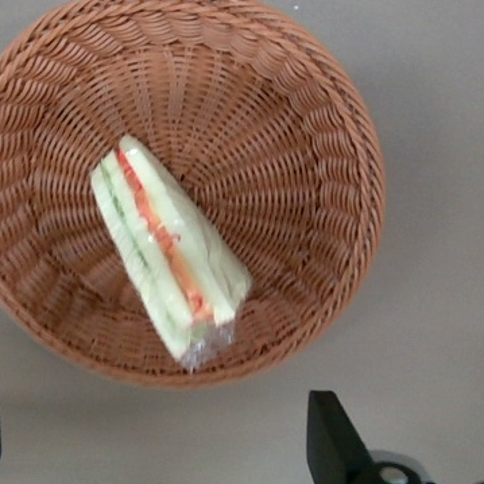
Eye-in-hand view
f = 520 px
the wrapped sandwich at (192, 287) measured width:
63 mm
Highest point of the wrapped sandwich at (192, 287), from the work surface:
129 mm
